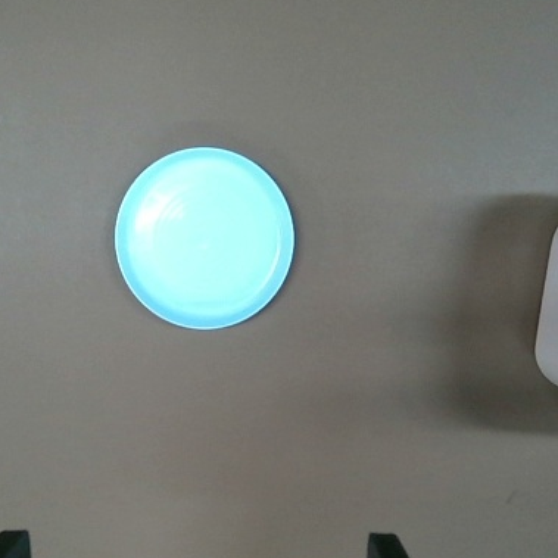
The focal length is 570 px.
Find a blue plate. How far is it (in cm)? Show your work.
Location: (205, 233)
Endpoints: (140, 174), (267, 301)
Size in the image = √((267 − 140)² + (301 − 174)²) = 180 px
True size ≈ 18.5 cm
Distance from the camera = focal length × true size / size in the image = 570 × 18.5 / 180 = 58.6 cm
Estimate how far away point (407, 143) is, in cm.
58.8
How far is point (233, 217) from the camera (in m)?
0.597
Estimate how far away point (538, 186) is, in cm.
59.2
